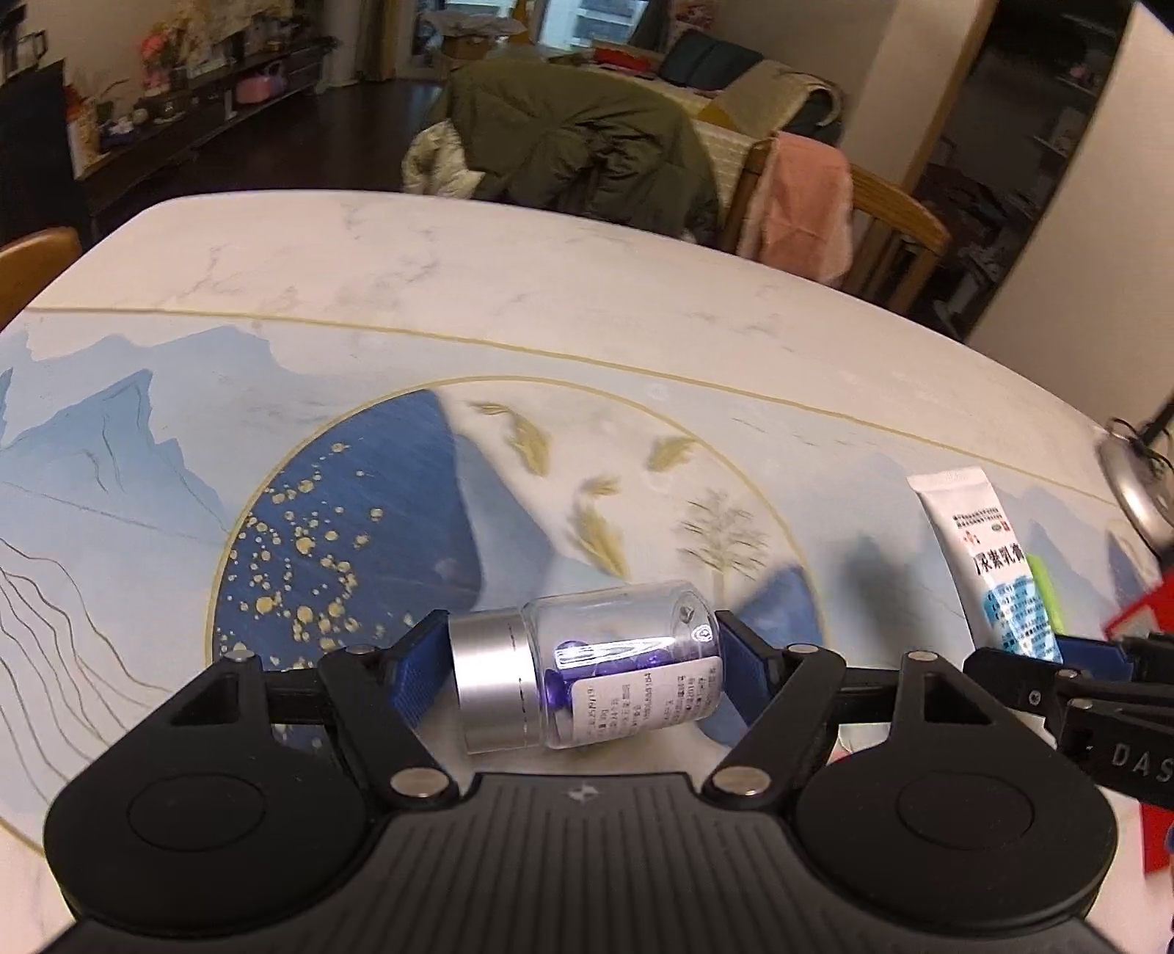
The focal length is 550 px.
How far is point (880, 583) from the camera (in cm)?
24.5
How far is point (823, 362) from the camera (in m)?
0.357
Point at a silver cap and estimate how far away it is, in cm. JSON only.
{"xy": [491, 643], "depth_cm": 12.3}
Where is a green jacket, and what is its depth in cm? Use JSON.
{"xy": [572, 140], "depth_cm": 91.0}
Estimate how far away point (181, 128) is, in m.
1.764
